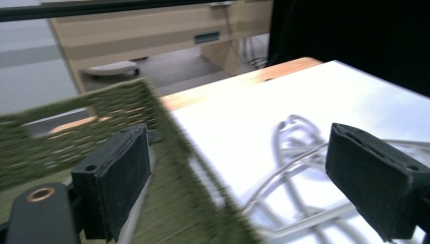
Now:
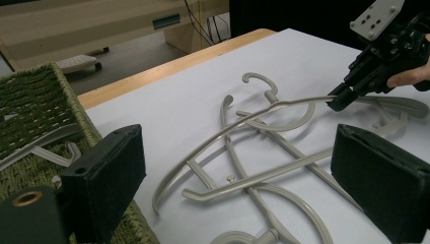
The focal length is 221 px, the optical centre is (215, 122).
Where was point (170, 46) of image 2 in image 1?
[205, 59]
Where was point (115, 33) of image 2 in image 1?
[159, 43]
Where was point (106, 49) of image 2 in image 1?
[146, 57]
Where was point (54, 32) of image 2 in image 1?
[108, 38]
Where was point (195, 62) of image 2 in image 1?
[244, 84]
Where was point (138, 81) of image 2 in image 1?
[193, 96]
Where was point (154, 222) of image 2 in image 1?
hidden
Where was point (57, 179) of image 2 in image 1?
hidden
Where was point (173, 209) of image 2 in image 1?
hidden
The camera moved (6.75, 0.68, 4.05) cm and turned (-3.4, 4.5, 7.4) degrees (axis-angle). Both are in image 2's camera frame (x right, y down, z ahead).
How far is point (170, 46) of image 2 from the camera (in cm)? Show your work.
Same point in image 1: (205, 59)
Lens distortion: small
Corrected for the turn = (205, 59) rotated by (3.4, -4.5, -7.4) degrees = (178, 47)
Shift in x = 178 - 170 = 8 px, too small to triangulate
Depth ~ 208.1 cm
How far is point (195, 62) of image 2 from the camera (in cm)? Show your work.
Same point in image 1: (244, 84)
Lens distortion: small
Corrected for the turn = (244, 84) rotated by (3.4, -4.5, -7.4) degrees = (221, 68)
Shift in x = 221 - 195 = 26 px
Pixels from centre = 221 - 215 = 6 px
Depth = (focal length * move right - pixels from centre * move ahead) / shift = (221 * 6.75 - 6 * 4.05) / 26 = (1491.75 - 24.3) / 26 = 1467.45 / 26 = 56.4 cm
